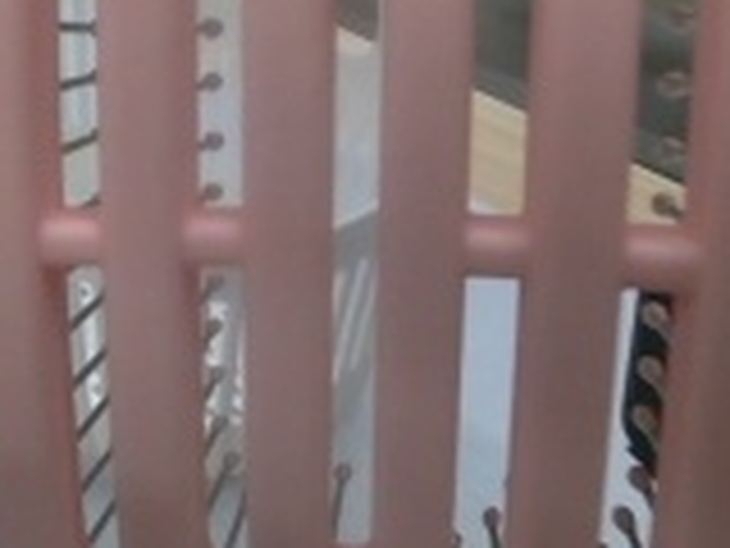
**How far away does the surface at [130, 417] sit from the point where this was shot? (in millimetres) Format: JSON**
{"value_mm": 69}

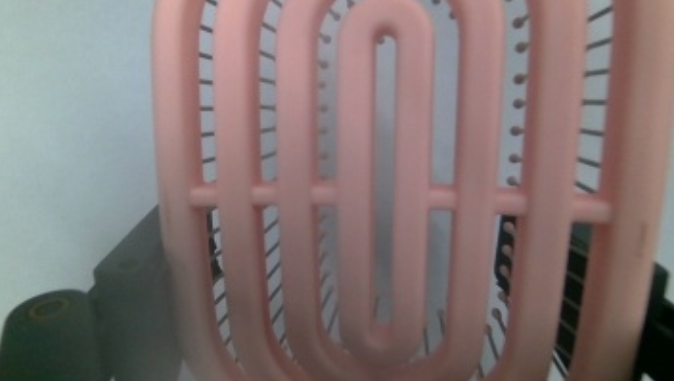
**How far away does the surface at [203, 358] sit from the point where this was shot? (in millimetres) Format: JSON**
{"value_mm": 71}

